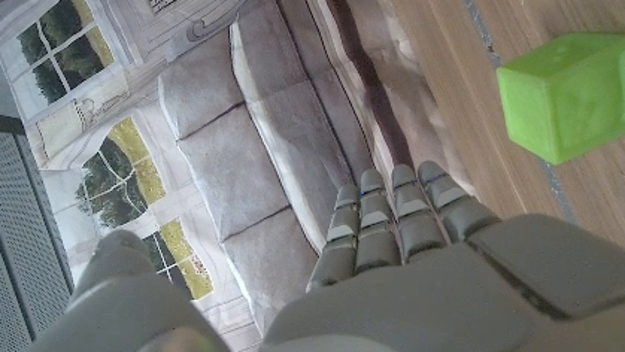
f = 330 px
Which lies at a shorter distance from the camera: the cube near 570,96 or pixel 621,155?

The cube near 570,96.

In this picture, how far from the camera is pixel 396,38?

About 620 millimetres.

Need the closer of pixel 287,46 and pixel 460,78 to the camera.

Pixel 460,78.

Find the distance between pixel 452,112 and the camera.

About 527 millimetres.

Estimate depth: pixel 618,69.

About 182 millimetres.

